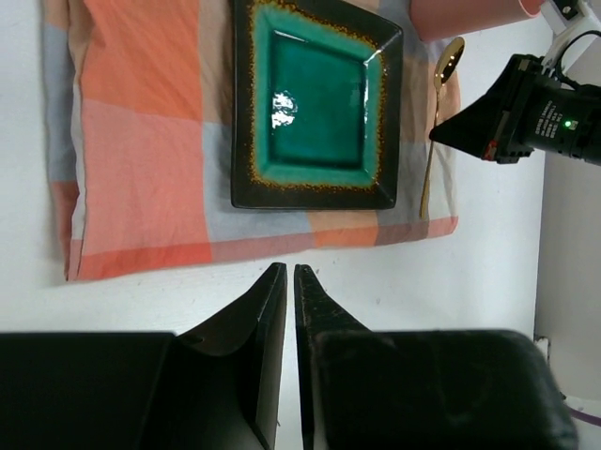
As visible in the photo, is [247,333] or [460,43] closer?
[247,333]

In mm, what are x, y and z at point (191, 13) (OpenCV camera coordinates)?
(-88, -171, 287)

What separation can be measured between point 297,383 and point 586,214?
2.216ft

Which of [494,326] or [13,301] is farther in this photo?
[494,326]

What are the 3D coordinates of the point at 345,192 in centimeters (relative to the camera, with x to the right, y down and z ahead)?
(4.5, -4.0, 39.1)

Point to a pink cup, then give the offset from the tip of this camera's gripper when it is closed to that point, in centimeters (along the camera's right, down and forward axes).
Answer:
(465, 17), offset (18.6, -25.3, 25.4)

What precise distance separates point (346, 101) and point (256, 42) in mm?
116

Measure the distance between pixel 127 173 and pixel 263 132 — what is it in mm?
122

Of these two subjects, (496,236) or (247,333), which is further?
(496,236)

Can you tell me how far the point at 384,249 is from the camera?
0.458 metres

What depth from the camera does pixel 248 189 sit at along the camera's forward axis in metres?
0.323

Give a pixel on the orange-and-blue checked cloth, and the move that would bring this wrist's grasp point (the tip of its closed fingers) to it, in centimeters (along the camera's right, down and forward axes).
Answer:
[141, 141], offset (-11.6, -8.3, 12.5)

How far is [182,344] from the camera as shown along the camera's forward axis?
41 mm

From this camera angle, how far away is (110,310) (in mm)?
281

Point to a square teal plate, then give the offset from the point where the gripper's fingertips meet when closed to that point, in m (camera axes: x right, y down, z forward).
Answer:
(317, 102), offset (0.021, -0.145, 0.219)

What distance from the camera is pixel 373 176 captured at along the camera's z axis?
1.357ft

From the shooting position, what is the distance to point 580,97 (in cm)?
31.2

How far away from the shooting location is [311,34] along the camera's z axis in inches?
13.91

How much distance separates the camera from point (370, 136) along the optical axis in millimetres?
409

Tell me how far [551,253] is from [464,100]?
17.24 inches
